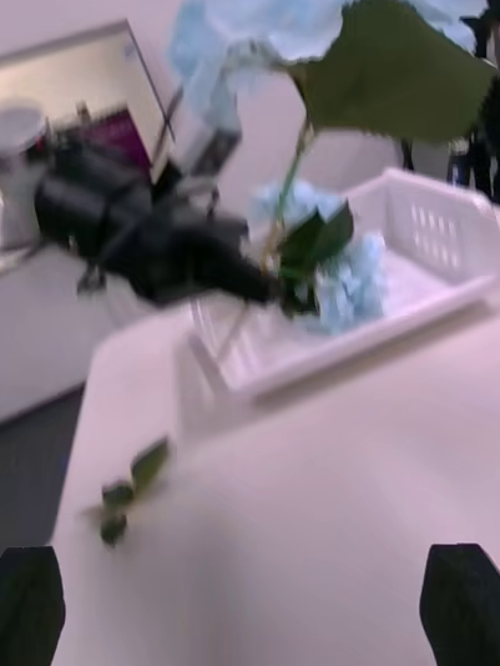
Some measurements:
Question: Based on this photo, what's the distance between the spot at (173, 581) and the spot at (153, 381), in mm? Return JSON.
Answer: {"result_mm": 355}

Question: The spot at (173, 581) or the spot at (5, 374): which one is farther away from the camera? Return JSON.
Answer: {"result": "spot at (5, 374)"}

Question: Can you see whether the spot at (299, 662) or the spot at (99, 386) is farther from the camera? Return JSON.
Answer: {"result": "spot at (99, 386)"}

Question: the spot at (77, 166) vs the spot at (153, 381), which is further away
Return JSON.
Answer: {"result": "spot at (153, 381)"}

Question: Is the spot at (469, 372) less than 210 mm out from the lens? Return JSON.
Answer: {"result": false}

Question: What is the true 3D distance from the spot at (77, 166) to the spot at (469, 372), in mm? Return JSON.
Answer: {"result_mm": 412}

